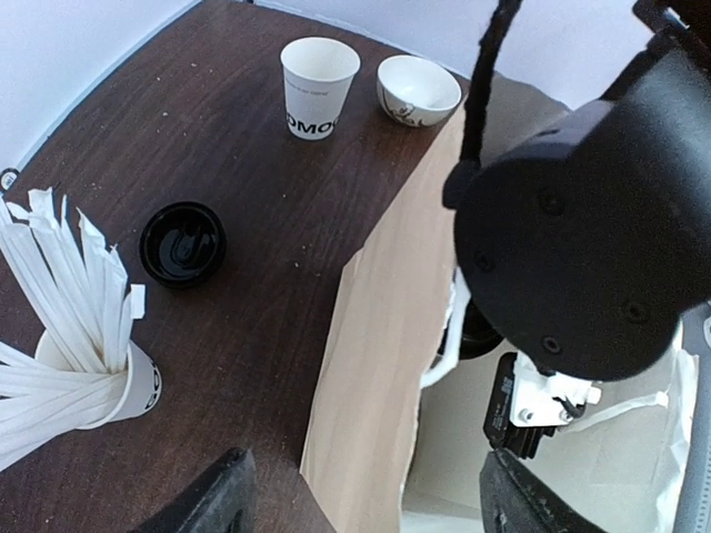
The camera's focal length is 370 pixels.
The left/right displacement of the lidless white cup at (322, 66) relative to the tool tip is 56 millimetres left.
In the pointing direction, the distance still to close between the jaws and the lidless white cup at (322, 66) is 398 millimetres.
